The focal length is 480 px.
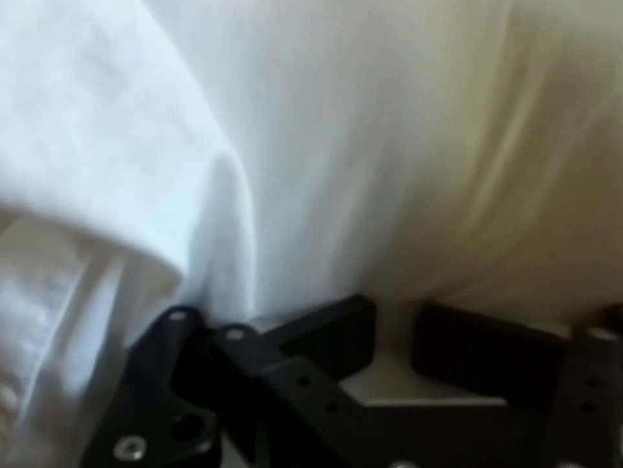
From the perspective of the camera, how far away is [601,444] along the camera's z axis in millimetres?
76

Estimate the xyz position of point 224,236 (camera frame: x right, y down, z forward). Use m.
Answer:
(-0.023, 0.001, 0.122)

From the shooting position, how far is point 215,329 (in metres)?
0.12

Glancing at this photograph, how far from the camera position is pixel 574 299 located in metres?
0.13

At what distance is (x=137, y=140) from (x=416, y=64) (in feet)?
0.24

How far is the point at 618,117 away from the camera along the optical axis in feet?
0.40

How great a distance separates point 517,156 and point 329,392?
3.23 inches

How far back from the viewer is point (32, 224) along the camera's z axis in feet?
0.39

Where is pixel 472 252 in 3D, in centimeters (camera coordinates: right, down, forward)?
(4.4, 0.5, 13.4)

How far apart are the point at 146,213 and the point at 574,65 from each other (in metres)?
0.11

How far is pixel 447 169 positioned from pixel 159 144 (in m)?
0.08

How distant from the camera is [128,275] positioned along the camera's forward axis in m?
0.12

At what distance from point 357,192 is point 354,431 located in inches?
2.68

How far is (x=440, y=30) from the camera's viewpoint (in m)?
0.13

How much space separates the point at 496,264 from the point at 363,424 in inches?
2.85

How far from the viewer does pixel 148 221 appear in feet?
0.37

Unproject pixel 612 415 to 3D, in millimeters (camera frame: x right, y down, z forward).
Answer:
(54, 32, 87)

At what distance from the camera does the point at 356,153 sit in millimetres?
130
